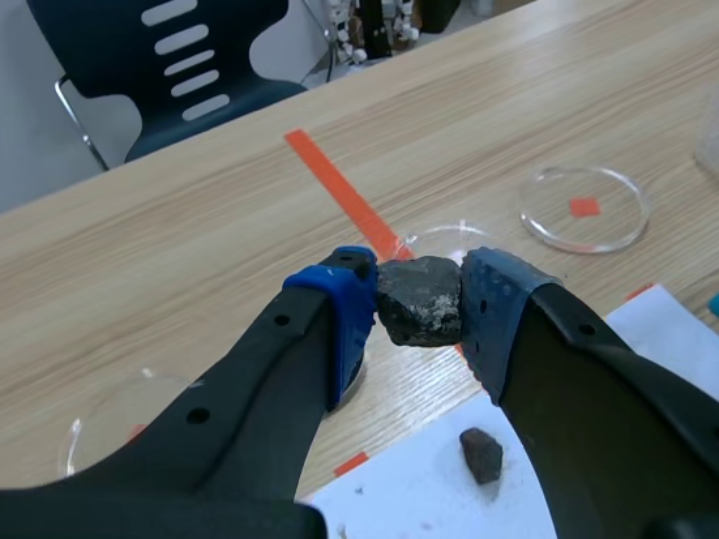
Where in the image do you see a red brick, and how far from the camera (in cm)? Not in this picture
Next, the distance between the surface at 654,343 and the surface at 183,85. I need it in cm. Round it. Around 103 cm
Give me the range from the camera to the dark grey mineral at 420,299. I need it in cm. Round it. Around 14 cm
